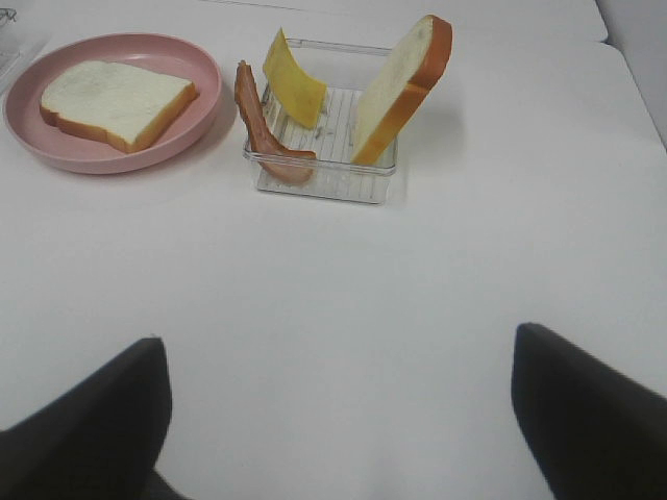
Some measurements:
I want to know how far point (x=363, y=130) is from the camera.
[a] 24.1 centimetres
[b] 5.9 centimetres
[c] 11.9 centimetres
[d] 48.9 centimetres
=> [d]
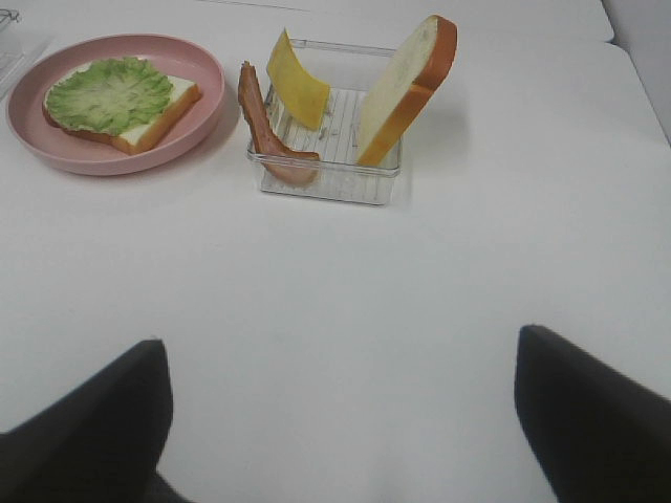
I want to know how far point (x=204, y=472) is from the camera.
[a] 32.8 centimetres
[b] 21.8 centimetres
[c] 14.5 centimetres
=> [a]
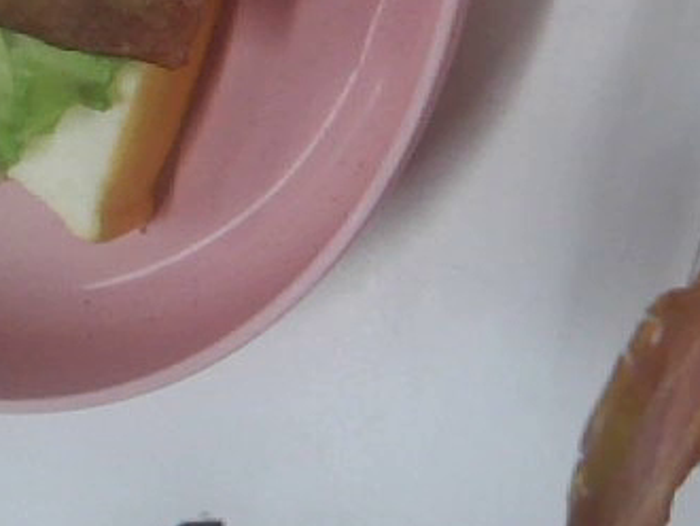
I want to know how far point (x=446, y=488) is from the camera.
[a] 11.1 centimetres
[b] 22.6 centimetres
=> [b]
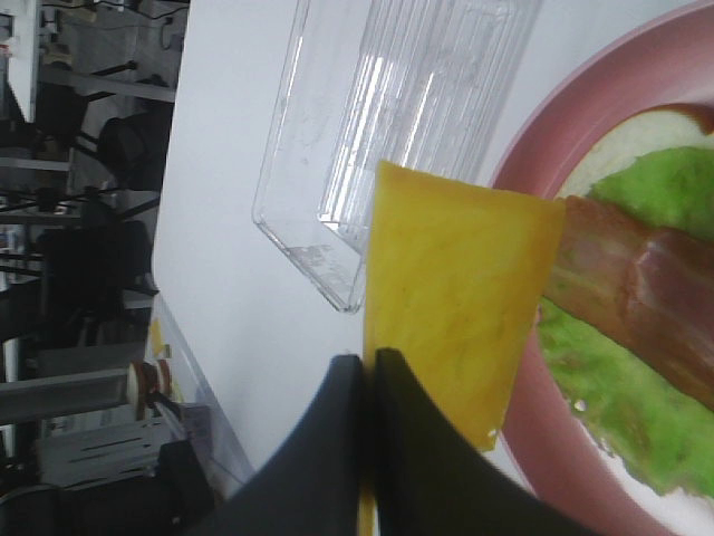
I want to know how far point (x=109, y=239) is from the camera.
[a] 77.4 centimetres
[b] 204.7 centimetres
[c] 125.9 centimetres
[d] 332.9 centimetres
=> [b]
